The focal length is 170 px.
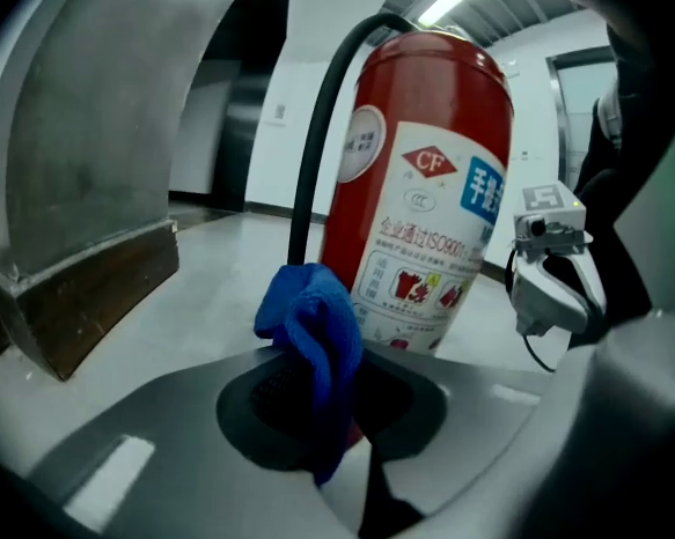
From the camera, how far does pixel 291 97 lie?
164.5 cm

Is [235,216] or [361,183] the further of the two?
[235,216]

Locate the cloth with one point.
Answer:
(310, 334)

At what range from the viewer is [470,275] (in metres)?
0.089

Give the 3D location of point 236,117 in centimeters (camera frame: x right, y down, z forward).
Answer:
(-129.6, -195.7, 157.0)

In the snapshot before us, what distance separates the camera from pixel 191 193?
2040 mm

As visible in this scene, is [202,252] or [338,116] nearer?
[202,252]

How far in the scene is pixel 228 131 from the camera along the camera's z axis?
161.9 centimetres

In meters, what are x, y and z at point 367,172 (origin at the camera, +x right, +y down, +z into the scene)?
(0.016, -0.050, 0.082)

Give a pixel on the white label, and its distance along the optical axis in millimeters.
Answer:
(427, 241), 79 millimeters

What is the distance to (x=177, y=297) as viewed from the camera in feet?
1.041

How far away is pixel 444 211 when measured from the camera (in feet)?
0.241

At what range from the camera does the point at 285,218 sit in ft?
7.427

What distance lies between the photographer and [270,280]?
52.4cm

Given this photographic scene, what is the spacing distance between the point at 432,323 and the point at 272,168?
2489 millimetres

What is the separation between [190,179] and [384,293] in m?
3.190

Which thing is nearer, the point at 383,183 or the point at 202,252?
the point at 383,183

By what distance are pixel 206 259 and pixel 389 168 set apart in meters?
0.668

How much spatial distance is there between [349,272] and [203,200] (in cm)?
302.3
